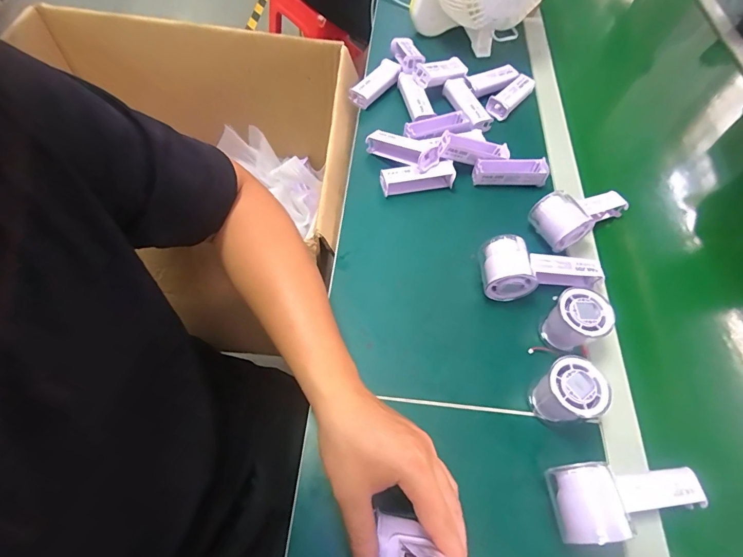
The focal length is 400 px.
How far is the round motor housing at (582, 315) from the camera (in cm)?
44.9
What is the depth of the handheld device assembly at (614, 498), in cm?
36.3
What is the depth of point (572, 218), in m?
0.509
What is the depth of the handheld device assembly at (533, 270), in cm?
48.4
